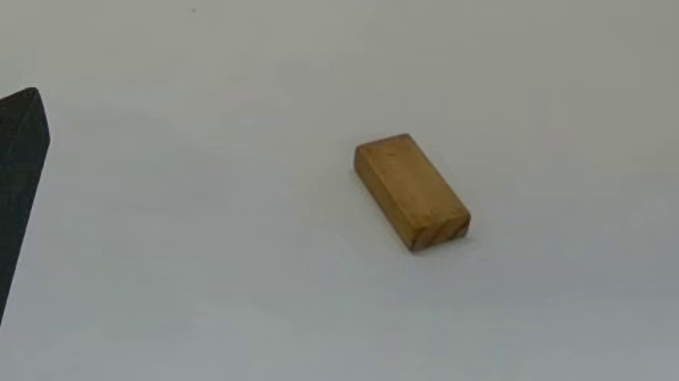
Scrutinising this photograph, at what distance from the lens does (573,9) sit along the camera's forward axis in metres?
0.528

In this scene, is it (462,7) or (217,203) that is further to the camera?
(462,7)

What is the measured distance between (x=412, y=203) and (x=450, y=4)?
200 millimetres

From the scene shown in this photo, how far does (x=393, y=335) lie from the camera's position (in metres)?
0.332

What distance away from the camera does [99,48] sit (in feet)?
1.519

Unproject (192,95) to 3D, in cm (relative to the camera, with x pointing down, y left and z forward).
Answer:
(-4.9, 7.6, 43.6)

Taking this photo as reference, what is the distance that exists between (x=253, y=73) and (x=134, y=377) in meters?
0.198

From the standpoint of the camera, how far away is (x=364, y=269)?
0.357m

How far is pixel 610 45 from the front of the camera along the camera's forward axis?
0.502 meters

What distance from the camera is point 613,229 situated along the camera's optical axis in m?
0.386

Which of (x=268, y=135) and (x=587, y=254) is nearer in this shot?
(x=587, y=254)

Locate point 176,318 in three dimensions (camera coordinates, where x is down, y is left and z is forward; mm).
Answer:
(49, 63, 330)

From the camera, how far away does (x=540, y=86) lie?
0.465 m

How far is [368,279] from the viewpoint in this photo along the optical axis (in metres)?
0.353

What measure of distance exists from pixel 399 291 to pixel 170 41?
0.211 m

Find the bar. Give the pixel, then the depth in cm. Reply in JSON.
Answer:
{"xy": [412, 191], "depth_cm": 37.3}

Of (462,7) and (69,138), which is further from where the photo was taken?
(462,7)

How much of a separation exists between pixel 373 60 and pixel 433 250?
0.477 feet
